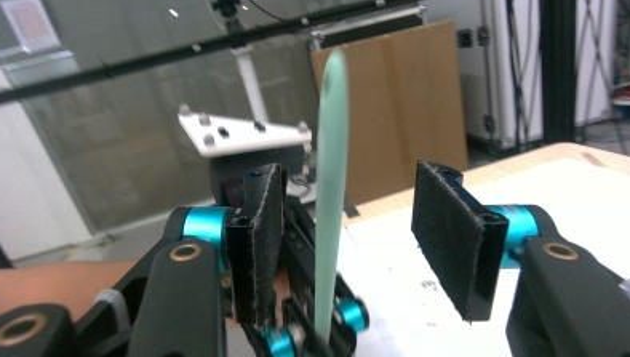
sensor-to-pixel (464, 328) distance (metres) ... 0.31
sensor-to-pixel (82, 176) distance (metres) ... 2.65
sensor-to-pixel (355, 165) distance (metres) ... 2.03
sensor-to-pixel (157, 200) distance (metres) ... 2.80
